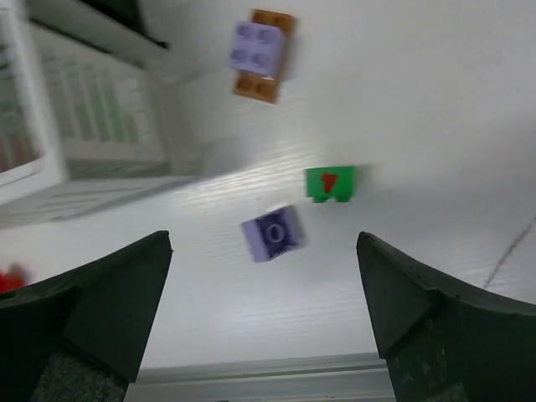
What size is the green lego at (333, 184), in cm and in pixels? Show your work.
True size ≈ 3.3 cm
Edges: (306, 184), (353, 184)
Apparent size = 353 - 306 = 47 px
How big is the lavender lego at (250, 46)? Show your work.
True size ≈ 3.6 cm
Edges: (233, 43), (283, 54)
Apparent size = sqrt((283 - 233)^2 + (54 - 43)^2) = 51 px
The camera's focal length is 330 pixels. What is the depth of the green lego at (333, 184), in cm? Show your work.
Distance from the camera = focal length * true size / apparent size = 330 * 3.3 / 47 = 23.2 cm
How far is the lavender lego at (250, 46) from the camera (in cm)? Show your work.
Distance from the camera = focal length * true size / apparent size = 330 * 3.6 / 51 = 23.3 cm
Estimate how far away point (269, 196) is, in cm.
26.3
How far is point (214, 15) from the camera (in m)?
0.261
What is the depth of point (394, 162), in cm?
23.4
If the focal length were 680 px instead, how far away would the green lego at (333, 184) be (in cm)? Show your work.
Distance from the camera = focal length * true size / apparent size = 680 * 3.3 / 47 = 47.7 cm
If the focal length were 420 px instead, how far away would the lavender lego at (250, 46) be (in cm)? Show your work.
Distance from the camera = focal length * true size / apparent size = 420 * 3.6 / 51 = 29.6 cm
